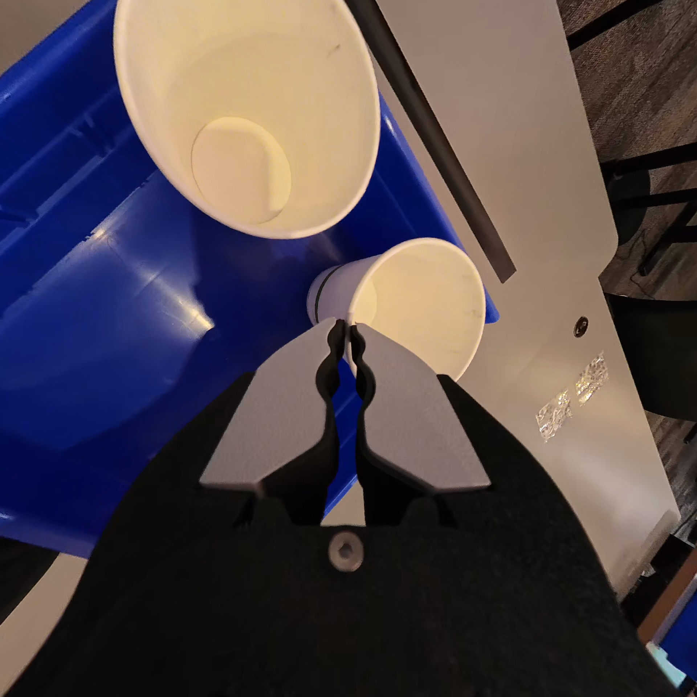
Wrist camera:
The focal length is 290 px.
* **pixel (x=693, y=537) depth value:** 3724 millimeters.
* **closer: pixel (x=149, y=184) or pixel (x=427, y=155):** Pixel (x=149, y=184).
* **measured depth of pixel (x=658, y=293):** 1858 millimeters.
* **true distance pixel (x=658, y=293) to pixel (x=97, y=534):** 2746 millimeters.
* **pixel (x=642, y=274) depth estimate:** 1681 millimeters.
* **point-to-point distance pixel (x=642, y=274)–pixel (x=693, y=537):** 4412 millimeters.
